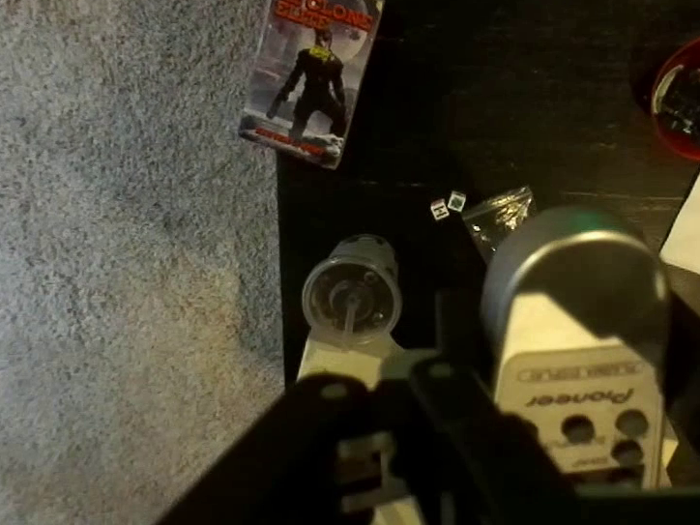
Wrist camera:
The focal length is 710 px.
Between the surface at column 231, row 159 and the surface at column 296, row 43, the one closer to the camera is the surface at column 296, row 43.
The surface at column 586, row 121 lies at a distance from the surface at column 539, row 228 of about 0.620 m.
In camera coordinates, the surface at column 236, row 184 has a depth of 1.257 m.
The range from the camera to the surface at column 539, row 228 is 0.144 m.
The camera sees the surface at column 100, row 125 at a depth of 1.254 m.
